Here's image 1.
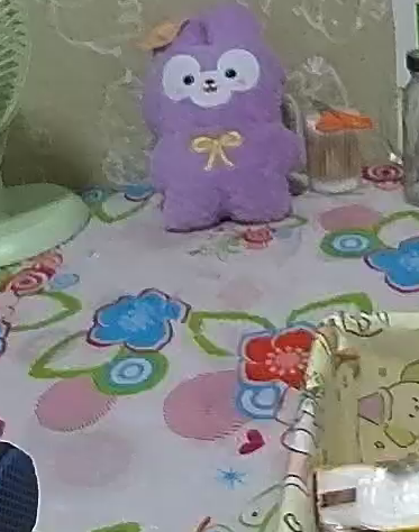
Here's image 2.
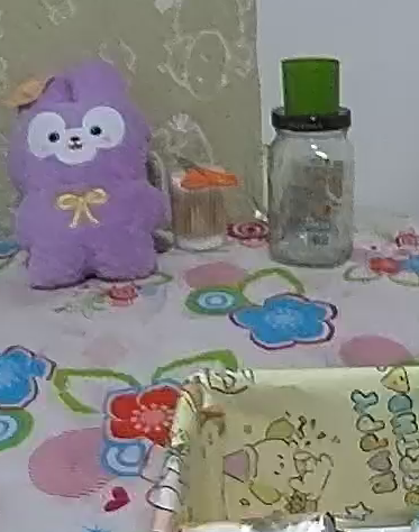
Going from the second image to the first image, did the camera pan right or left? left
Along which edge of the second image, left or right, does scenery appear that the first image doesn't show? right
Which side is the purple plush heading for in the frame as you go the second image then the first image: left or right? right
